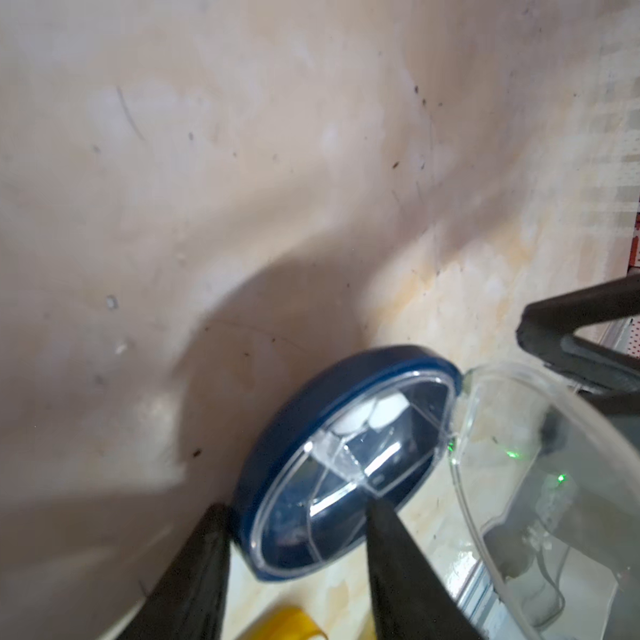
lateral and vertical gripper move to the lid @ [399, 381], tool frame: 0.026 meters to the right; 0.033 meters up
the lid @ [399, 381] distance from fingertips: 0.044 meters
